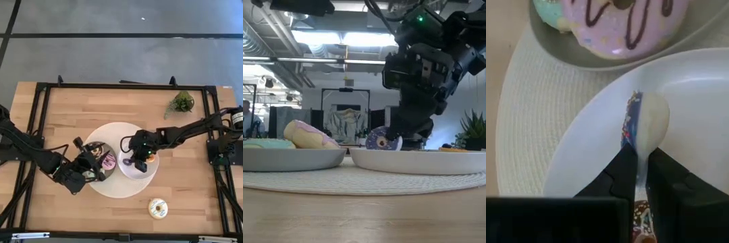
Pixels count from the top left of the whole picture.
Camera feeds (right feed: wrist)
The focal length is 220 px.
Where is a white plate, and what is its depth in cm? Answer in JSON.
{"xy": [721, 108], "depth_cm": 12.8}
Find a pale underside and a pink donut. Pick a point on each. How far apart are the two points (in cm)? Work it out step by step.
Pale underside: at (648, 138), depth: about 9.5 cm
Pink donut: at (620, 21), depth: about 13.5 cm
Difference across the image: about 7.0 cm
Depth difference = 13.5 - 9.5 = 4.0 cm
Total distance = sqrt(difference across the image^2 + depth difference^2) = sqrt(7.0^2 + 4.0^2) = 8.1 cm
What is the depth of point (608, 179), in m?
0.069
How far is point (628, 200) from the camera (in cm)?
6.0
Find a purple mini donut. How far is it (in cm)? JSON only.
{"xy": [639, 121], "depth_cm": 9.7}
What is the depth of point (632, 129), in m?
0.099
